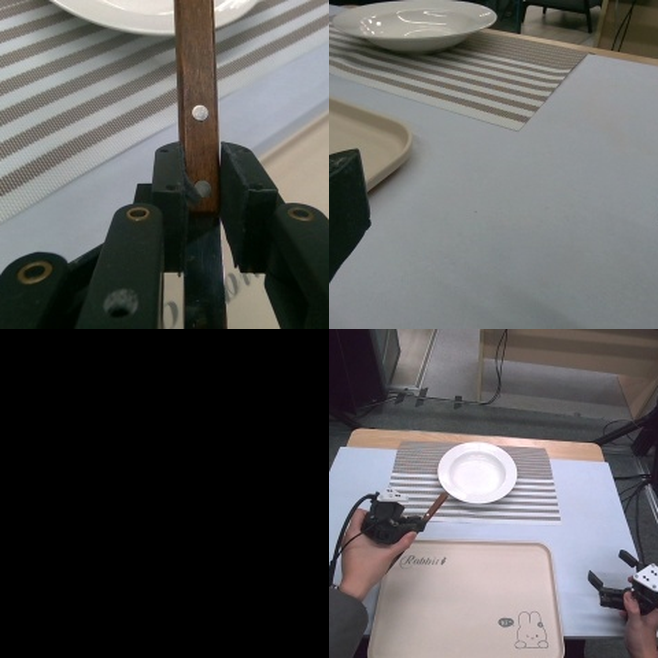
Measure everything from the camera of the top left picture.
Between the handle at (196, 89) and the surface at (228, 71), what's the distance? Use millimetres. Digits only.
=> 166
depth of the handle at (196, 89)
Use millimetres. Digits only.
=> 94
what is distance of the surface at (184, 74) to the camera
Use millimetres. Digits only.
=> 94
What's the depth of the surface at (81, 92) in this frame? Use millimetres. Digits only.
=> 218
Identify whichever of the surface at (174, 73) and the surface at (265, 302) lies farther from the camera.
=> surface at (174, 73)
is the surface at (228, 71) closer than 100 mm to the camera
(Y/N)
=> N
